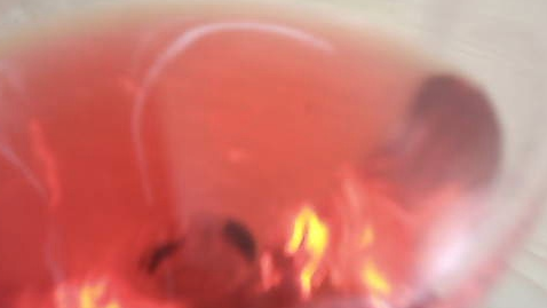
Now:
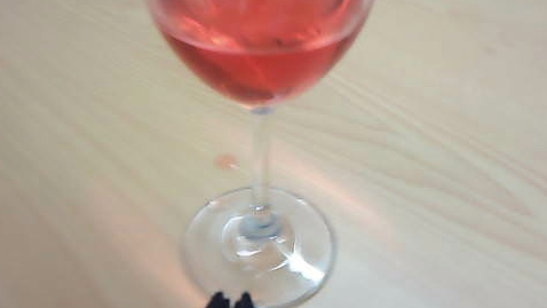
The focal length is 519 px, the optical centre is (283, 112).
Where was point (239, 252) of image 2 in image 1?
out of view
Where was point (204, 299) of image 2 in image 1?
out of view
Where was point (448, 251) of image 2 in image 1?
out of view
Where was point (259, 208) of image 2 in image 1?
out of view
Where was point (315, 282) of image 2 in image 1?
out of view
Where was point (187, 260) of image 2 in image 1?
out of view
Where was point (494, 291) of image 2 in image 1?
out of view
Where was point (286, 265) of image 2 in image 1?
out of view
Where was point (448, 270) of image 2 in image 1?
out of view
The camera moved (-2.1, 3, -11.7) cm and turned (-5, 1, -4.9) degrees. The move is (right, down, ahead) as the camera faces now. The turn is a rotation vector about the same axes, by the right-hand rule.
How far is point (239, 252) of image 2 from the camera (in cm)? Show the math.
Same point in image 1: out of view, so can't triangulate
Depth by eye ≈ 25.4 cm
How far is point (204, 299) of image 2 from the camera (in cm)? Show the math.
Same point in image 1: out of view, so can't triangulate
Depth by eye ≈ 23.4 cm
